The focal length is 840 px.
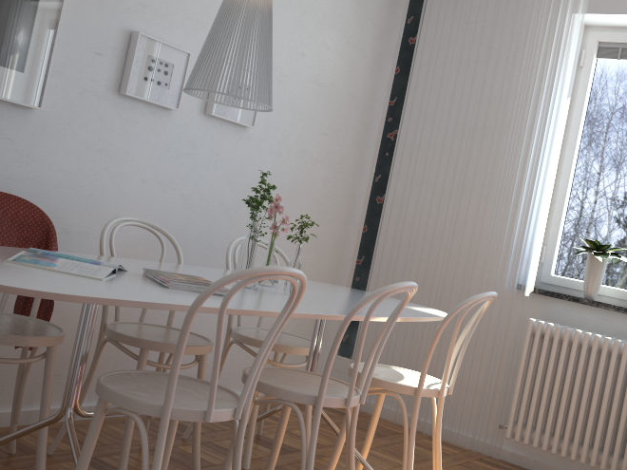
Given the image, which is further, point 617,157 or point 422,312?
point 617,157

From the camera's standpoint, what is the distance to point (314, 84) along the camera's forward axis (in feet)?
15.1

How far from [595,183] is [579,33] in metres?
0.83

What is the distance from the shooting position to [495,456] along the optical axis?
174 inches

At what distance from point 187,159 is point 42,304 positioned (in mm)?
1098

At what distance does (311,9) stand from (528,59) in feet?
4.01

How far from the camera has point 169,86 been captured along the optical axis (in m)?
3.76

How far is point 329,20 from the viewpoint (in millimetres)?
4619

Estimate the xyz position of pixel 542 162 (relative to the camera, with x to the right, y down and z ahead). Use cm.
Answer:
(123, -39, 444)

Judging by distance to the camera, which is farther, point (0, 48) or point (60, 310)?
point (60, 310)

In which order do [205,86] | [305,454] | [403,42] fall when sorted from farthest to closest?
[403,42], [205,86], [305,454]

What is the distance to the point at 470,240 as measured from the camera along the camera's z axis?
4648mm

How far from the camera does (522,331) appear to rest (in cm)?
442

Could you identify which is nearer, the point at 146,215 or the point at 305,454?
the point at 305,454

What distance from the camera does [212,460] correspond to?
3.52m

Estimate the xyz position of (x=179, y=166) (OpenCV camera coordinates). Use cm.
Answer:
(-62, -32, 394)

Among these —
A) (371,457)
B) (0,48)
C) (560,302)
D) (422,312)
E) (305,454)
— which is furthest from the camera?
(560,302)

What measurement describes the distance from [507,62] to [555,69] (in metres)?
0.28

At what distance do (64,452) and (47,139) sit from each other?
1.21 meters

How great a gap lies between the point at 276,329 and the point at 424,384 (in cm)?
102

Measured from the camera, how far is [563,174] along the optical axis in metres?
4.67

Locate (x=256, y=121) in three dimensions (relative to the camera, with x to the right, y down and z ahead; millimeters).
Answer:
(-287, -572, 4229)

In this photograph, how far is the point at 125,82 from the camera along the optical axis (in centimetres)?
358
